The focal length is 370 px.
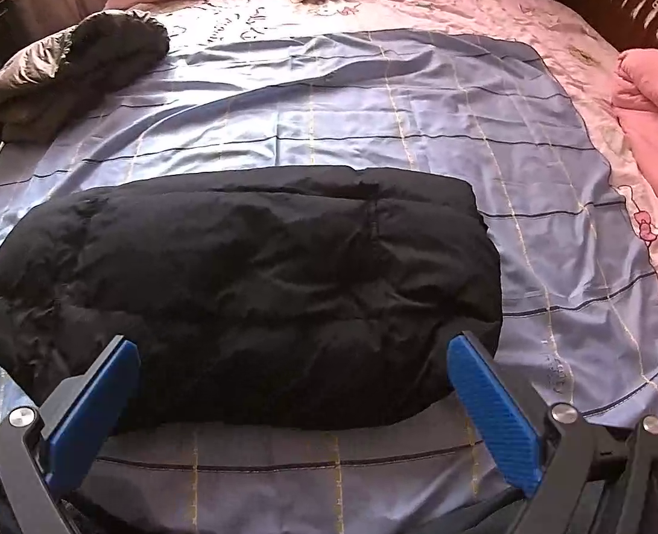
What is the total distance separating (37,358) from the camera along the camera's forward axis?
0.281 meters

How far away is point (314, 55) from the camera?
0.728 m

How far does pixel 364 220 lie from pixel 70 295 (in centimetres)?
30.8

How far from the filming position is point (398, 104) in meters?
0.644

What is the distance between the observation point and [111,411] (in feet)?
0.295

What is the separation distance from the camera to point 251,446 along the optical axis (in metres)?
0.356

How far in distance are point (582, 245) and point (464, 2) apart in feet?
3.148

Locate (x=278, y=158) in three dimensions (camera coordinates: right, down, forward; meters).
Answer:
(-0.079, -0.172, 0.565)

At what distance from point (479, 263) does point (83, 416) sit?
1.156 feet

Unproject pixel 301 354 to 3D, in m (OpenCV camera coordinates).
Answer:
(-0.024, 0.077, 0.319)

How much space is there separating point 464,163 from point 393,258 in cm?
31.9

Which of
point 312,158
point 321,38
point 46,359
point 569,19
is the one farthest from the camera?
point 569,19

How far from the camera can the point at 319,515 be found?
322mm

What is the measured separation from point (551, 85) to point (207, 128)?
0.798 m

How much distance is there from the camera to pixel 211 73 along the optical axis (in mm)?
683

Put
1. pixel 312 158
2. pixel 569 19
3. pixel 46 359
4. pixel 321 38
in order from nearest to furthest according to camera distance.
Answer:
1. pixel 46 359
2. pixel 312 158
3. pixel 321 38
4. pixel 569 19

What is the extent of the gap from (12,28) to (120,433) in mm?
1991

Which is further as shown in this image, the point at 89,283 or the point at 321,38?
the point at 321,38

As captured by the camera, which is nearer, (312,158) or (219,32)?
(312,158)

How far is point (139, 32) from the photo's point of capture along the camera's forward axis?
0.607m

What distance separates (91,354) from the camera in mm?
283

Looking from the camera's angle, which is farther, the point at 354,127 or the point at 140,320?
the point at 354,127

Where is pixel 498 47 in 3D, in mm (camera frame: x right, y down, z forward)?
(459, -554, 765)
